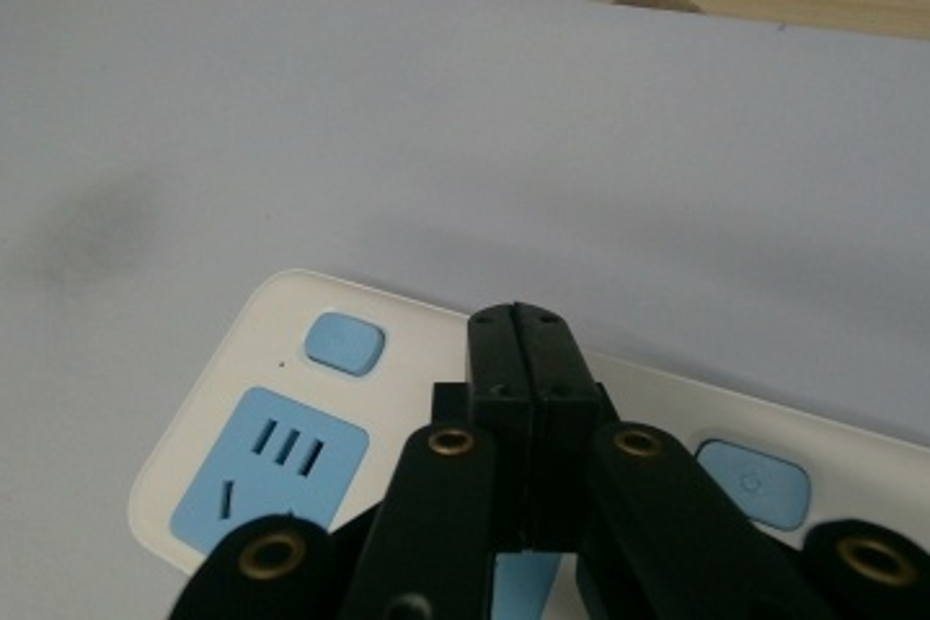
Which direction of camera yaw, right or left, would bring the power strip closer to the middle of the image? left
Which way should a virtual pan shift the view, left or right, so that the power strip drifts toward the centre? left
